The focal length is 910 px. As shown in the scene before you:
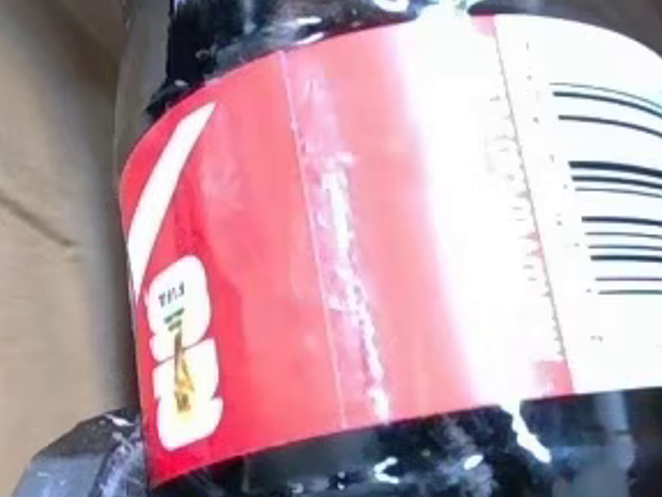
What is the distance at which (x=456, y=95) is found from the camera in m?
0.073

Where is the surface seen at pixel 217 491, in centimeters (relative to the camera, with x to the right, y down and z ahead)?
(-1.0, 2.0, 7.5)

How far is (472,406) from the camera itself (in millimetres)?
66

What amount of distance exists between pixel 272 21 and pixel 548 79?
2.4 cm

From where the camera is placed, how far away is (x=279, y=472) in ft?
0.232

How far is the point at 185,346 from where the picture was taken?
78mm

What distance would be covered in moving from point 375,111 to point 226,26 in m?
0.019

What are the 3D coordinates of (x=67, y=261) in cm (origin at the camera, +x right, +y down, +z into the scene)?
(-3.2, 0.2, 11.1)

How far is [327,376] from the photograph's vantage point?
69 millimetres

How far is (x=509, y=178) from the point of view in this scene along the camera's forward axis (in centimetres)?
7.2

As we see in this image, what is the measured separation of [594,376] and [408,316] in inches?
0.59

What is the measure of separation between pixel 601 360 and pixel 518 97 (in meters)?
0.022

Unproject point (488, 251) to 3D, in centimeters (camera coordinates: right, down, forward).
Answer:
(1.2, 0.0, 7.0)

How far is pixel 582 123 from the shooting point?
0.075 metres

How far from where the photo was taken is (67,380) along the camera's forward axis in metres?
0.102

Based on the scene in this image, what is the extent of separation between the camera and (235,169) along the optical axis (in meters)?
0.077

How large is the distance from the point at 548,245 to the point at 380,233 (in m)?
0.013
